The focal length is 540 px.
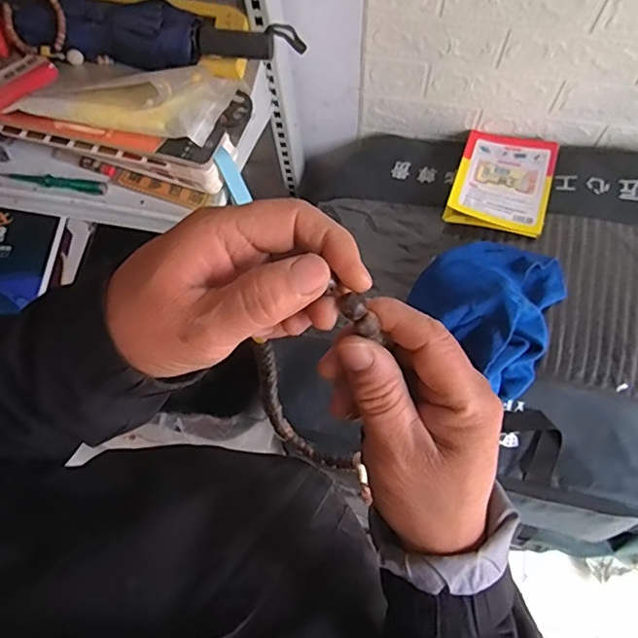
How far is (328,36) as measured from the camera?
848 mm

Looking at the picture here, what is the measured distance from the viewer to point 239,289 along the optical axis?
23.6 cm

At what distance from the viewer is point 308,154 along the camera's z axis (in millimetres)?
1071

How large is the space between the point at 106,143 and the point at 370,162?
0.47m

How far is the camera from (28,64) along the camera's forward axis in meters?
0.67

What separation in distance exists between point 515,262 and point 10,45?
743 mm

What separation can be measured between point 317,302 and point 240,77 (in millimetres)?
606

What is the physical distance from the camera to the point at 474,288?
0.74 meters

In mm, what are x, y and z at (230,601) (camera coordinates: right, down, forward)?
(-49, 157, 299)

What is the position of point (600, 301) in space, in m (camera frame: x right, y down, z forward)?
(0.403, -0.026, 0.771)

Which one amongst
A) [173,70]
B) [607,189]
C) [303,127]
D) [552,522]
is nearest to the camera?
[173,70]

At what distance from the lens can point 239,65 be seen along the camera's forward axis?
73.0 centimetres

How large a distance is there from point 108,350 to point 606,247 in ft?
2.53

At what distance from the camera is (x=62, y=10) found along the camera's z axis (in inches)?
25.73

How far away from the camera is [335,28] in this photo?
0.84 m

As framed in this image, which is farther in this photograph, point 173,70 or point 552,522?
point 552,522

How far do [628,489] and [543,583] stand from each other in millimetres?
865

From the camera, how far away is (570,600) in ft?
4.54

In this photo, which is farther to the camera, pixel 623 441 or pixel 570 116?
pixel 570 116

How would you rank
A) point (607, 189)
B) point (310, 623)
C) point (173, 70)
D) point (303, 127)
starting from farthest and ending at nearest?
point (303, 127) → point (607, 189) → point (173, 70) → point (310, 623)

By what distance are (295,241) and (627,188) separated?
0.79 metres

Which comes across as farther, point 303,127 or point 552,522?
point 303,127

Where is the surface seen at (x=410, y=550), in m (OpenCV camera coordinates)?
(0.048, 0.120, 0.280)
